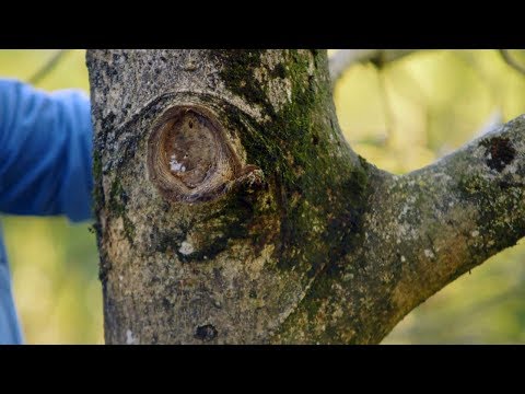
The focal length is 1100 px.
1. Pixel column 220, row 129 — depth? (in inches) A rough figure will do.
44 inches
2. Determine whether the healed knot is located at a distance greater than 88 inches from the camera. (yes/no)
no
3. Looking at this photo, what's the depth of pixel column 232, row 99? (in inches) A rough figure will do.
44 inches
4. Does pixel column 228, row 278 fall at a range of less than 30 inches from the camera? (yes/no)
no
